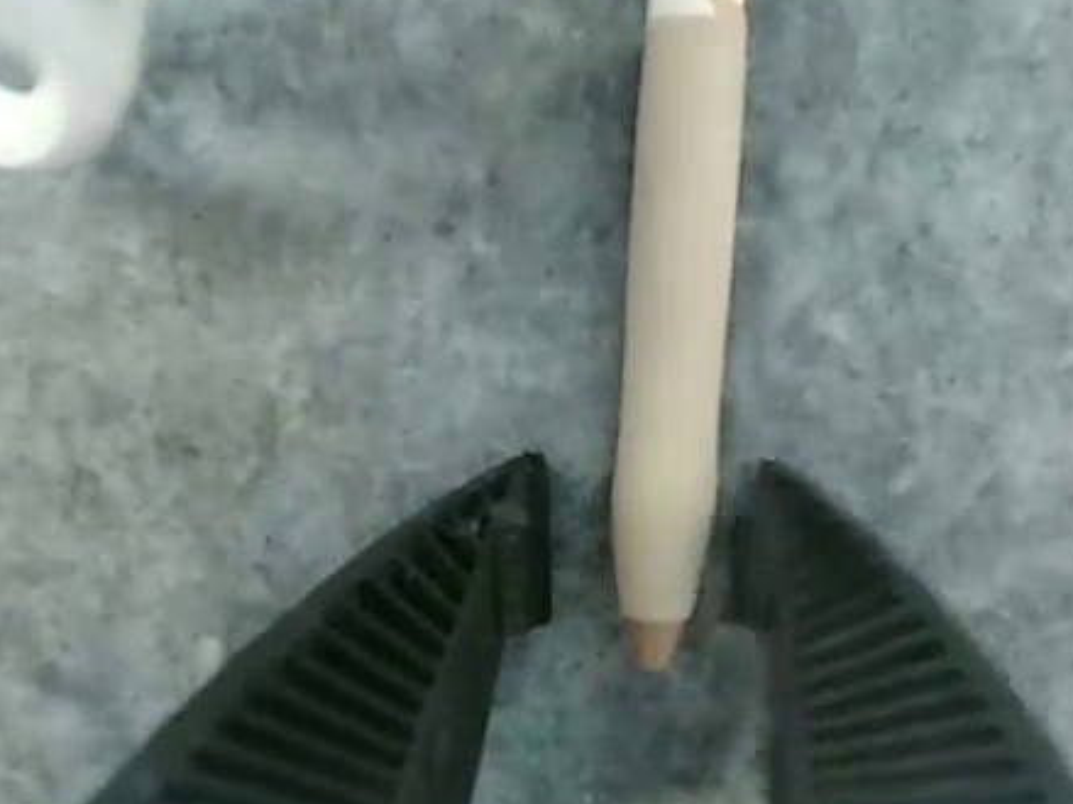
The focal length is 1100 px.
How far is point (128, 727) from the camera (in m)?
0.112
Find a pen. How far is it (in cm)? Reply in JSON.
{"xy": [680, 274], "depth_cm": 11.4}
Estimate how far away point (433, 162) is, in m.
0.118
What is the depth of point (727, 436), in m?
0.123
